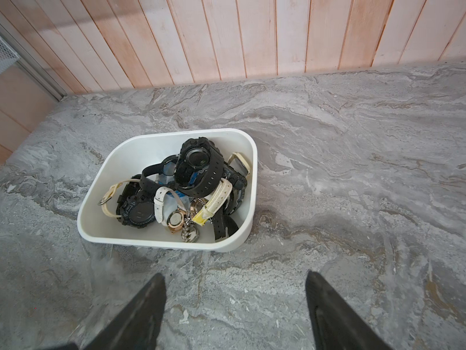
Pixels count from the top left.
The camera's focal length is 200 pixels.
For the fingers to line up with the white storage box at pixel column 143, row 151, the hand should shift 6.7 in to the left.
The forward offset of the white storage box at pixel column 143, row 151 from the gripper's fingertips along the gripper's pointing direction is 10.4 in.
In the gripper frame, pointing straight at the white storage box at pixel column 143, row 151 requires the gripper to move down.
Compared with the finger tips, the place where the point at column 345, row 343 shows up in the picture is lower.
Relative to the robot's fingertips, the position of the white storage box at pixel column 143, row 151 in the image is higher.
